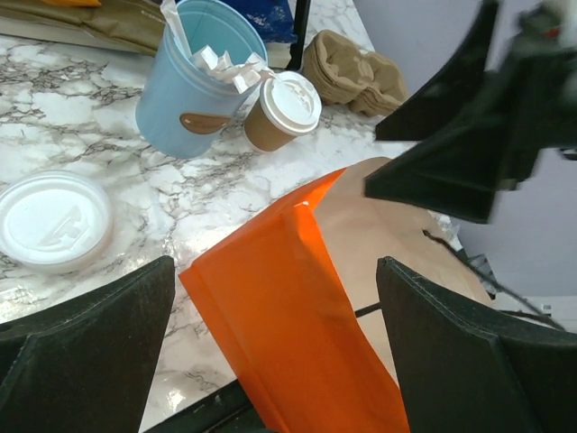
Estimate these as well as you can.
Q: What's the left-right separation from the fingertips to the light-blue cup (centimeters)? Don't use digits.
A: ten centimetres to the left
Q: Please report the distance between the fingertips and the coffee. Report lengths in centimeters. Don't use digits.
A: thirty-four centimetres
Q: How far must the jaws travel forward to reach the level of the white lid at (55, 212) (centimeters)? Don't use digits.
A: thirteen centimetres
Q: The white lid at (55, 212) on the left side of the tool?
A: yes
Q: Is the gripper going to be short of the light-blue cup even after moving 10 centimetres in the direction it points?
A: yes
